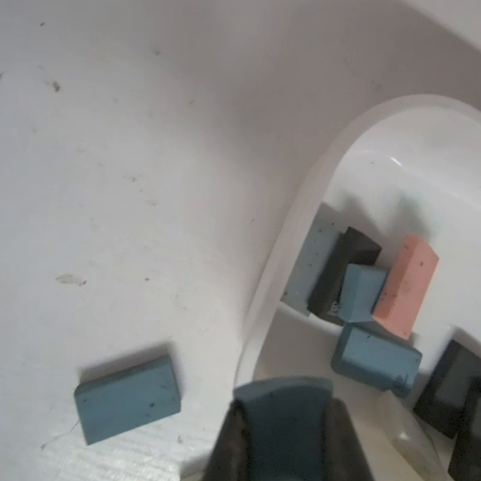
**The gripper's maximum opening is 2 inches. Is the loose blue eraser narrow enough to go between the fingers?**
Yep

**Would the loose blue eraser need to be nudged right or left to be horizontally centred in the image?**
Right

